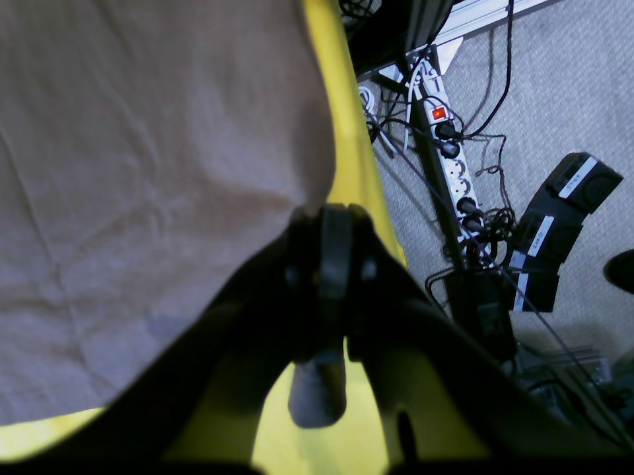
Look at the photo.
Question: Which is the far one, the spot at 485,110 or the T-shirt at 93,165? Use a full sentence.
Answer: Between the spot at 485,110 and the T-shirt at 93,165, the greater distance from the camera belongs to the spot at 485,110.

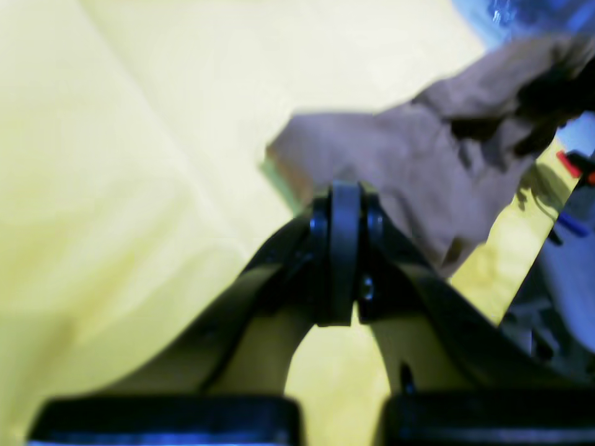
Question: Which is the far one, the spot at 162,173 or the spot at 553,269? Use a full sentence.
Answer: Between the spot at 162,173 and the spot at 553,269, the greater distance from the camera belongs to the spot at 553,269.

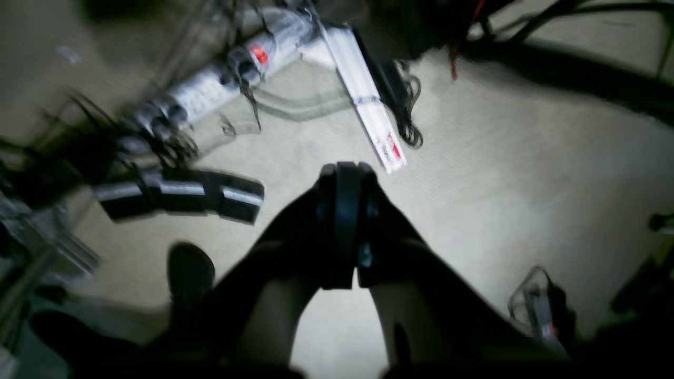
Question: Which is the far one, the white bar at 368,105 or the power strip at 210,89? Use a full sentence.
Answer: Between the white bar at 368,105 and the power strip at 210,89, the greater distance from the camera belongs to the white bar.

